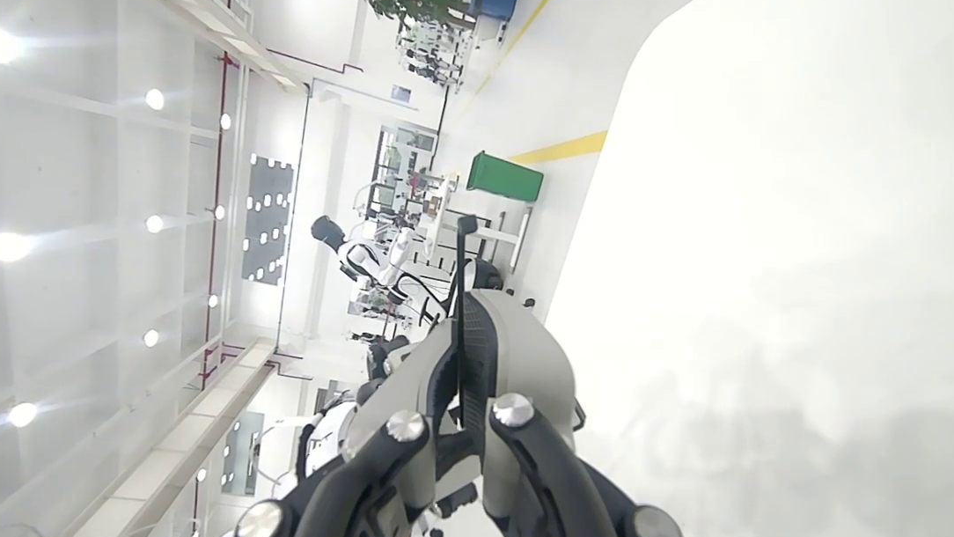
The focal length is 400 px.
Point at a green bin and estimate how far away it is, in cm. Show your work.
Location: (496, 176)
Edges: (471, 169), (539, 188)
Span in the image = √((539 - 471)² + (188 - 169)²) = 71 px
Actual span ≈ 47.4 cm
Depth = focal length · actual span / span in the image = 400 · 47.4 / 71 = 267.0 cm
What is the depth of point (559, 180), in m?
2.390
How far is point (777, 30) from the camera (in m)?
0.270
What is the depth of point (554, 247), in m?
2.241
